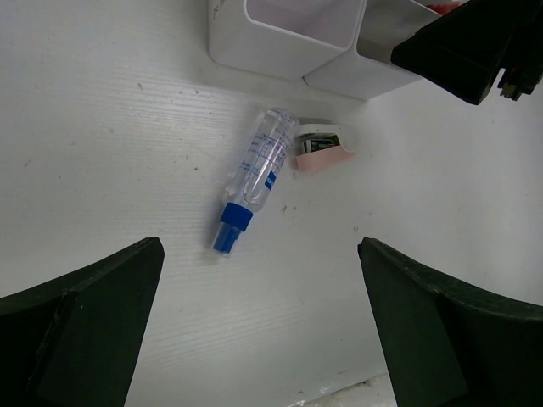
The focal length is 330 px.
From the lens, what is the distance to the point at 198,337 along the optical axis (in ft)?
0.852

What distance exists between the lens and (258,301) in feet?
0.942

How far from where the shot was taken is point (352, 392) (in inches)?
13.23

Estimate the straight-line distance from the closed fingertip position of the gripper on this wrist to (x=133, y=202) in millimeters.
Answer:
133

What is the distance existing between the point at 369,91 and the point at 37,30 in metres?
0.277

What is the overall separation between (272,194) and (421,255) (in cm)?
21.6

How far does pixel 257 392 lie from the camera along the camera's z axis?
0.283 m

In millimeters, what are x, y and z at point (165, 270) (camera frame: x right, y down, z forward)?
(-81, 47, 249)

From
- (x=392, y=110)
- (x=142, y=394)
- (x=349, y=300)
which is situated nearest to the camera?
(x=142, y=394)

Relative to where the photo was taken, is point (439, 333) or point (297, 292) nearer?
point (439, 333)

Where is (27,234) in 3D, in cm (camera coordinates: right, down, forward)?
(-15.6, 1.7, 20.8)

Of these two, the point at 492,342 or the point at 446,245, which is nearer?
the point at 492,342

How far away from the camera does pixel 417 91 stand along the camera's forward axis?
408 mm

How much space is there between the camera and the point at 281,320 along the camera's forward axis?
0.976ft

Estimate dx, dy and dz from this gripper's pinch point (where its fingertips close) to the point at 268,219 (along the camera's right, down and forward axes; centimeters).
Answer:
(0.1, -0.7, 14.6)

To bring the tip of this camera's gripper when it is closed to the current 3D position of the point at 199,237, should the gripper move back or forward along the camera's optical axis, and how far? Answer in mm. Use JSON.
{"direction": "forward", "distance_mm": 114}

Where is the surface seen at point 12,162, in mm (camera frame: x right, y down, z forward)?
(-164, -29, 206)

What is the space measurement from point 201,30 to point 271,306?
0.242 metres

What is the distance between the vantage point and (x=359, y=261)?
0.347m

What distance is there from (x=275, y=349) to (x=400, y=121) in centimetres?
28.8

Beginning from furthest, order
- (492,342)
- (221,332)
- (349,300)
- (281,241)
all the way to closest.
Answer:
(349,300)
(281,241)
(221,332)
(492,342)

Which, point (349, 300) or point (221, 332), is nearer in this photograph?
point (221, 332)

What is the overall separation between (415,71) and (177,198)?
0.208 m

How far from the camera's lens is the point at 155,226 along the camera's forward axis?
0.811 ft

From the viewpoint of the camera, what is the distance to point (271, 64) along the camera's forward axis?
276 millimetres

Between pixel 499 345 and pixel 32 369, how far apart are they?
0.307 feet

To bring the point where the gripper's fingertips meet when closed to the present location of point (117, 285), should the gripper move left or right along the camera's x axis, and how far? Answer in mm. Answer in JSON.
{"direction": "left", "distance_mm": 45}
